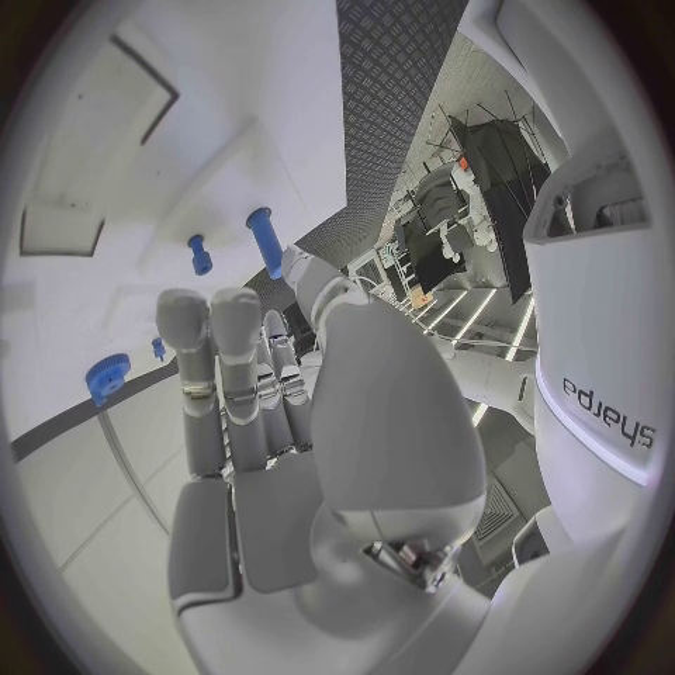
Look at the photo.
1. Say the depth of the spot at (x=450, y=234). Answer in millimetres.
1776 mm
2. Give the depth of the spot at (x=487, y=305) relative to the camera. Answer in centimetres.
247.2 cm
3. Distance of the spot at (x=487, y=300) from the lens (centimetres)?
248.8 cm
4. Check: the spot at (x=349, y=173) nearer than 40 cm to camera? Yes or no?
yes
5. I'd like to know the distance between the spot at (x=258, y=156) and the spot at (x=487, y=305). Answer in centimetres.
353.3 cm
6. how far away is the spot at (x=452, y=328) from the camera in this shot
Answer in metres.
2.786 m
